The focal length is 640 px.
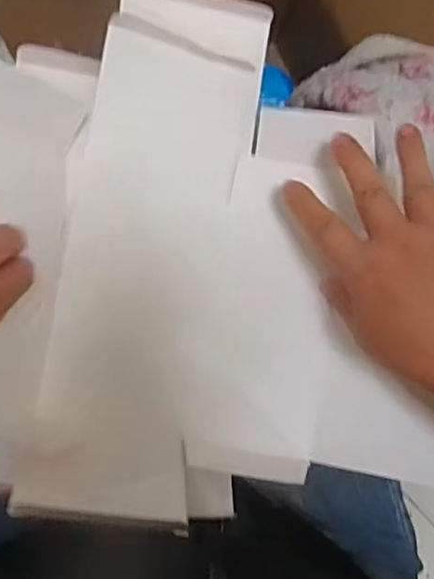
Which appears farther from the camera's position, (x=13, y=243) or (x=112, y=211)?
(x=112, y=211)

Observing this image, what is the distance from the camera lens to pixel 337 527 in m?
0.437

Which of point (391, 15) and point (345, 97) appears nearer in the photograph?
point (345, 97)

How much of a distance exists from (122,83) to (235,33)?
0.259 feet

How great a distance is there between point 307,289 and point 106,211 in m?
0.144

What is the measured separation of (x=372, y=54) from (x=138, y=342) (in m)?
0.438

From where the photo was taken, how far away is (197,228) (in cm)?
44.2

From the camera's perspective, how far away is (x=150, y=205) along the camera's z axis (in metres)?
0.436

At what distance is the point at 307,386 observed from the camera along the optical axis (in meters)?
0.434

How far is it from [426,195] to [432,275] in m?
0.058

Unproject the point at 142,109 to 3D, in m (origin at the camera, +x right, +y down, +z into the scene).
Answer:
(-0.047, -0.114, 0.432)

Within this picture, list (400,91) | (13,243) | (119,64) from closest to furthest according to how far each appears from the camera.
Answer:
(13,243)
(119,64)
(400,91)

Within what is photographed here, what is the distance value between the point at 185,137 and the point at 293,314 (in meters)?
0.137

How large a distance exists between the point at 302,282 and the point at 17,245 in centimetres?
18.9

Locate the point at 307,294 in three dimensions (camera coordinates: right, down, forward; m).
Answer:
(0.063, 0.004, 0.442)

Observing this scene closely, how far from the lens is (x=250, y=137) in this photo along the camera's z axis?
45.0cm

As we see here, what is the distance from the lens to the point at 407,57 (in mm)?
663

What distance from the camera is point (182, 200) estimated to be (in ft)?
1.443

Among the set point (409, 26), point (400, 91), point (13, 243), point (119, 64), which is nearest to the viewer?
point (13, 243)

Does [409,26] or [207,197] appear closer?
[207,197]

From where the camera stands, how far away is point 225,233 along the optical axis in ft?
1.455

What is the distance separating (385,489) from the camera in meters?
0.459

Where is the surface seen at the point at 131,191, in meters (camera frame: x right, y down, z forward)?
(-0.056, -0.063, 0.434)
